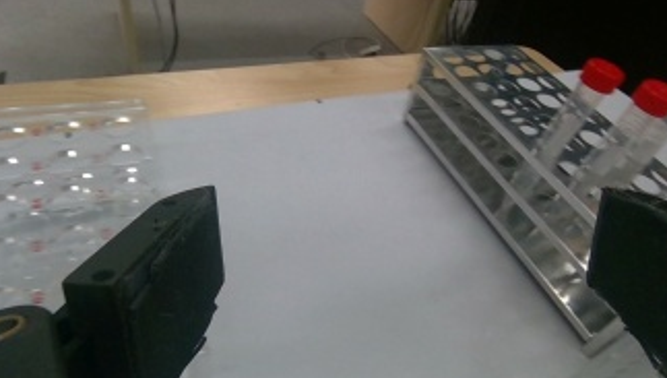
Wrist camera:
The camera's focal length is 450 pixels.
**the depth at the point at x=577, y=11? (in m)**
1.229 m

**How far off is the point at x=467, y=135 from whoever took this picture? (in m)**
0.336 m

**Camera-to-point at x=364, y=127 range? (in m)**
0.399 m

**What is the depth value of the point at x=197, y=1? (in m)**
2.115 m

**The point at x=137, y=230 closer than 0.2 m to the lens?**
yes

